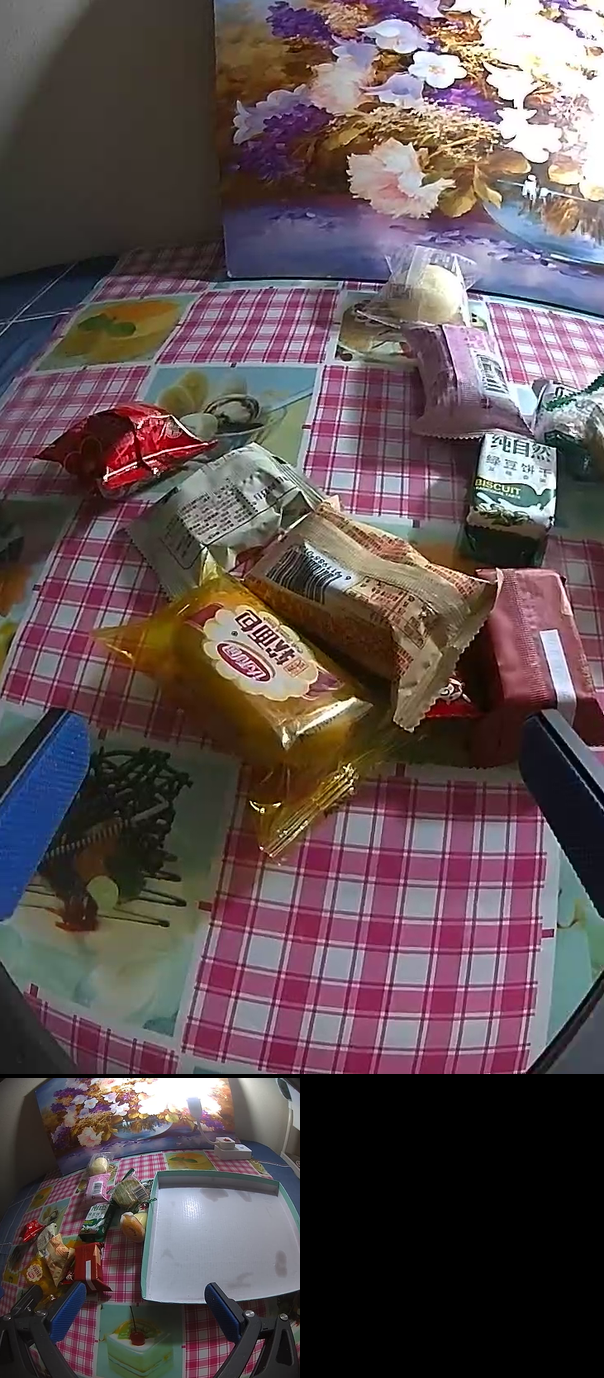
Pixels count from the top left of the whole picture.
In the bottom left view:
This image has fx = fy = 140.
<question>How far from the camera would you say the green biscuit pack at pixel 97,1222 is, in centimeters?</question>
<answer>22.5 centimeters</answer>
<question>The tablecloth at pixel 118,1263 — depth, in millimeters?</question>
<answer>208 millimeters</answer>
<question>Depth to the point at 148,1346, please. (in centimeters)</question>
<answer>13.2 centimeters</answer>
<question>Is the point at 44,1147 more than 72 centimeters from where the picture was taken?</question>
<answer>No</answer>
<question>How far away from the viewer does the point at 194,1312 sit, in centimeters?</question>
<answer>15.0 centimeters</answer>
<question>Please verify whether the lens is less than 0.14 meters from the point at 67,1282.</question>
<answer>No</answer>
